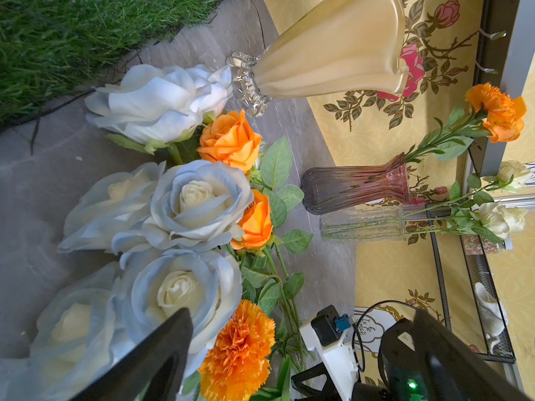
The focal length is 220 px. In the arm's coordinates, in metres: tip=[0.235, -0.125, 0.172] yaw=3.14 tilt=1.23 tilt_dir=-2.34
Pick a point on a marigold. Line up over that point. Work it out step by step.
Marigold: at (235, 366)
Going straight down, the gripper lands at: (157, 303)
Error right in the image ≈ 0.084 m
Error up in the image ≈ -0.061 m
Image right, in the arm's axes = (cos(yaw), sin(yaw)) = (cos(3.14), sin(3.14)) = (-1.000, 0.002)
Image up, in the arm's axes = (-sin(yaw), cos(yaw)) = (-0.002, -1.000)
Move = error right × image right + error up × image up = 0.084 × (-1.000, 0.002) + (-0.061) × (-0.002, -1.000) = (-0.084, 0.061) m
New position = tip + move = (0.235, -0.125) + (-0.084, 0.061) = (0.151, -0.064) m
Length of the move = √((-0.084)² + 0.061²) = 0.104 m
Lined up before the move (within 0.02 m)? 0.104 ≥ 0.02, so no
